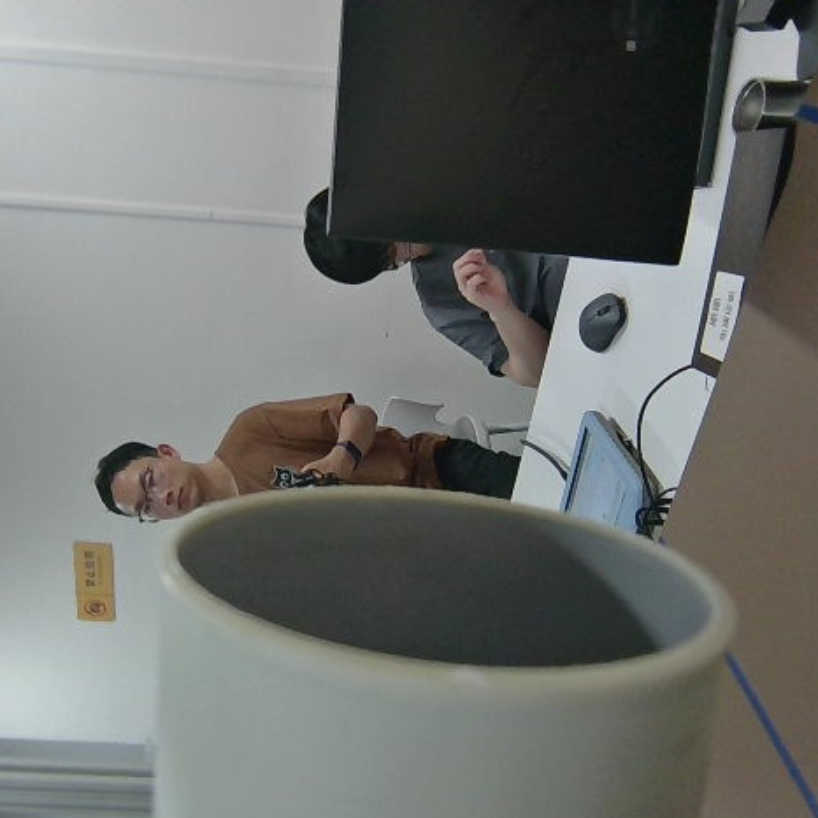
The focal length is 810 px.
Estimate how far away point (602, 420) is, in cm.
114.7
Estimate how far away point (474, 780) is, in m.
0.09
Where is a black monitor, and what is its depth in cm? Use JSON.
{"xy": [506, 123], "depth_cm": 68.3}
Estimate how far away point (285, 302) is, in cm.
270.2
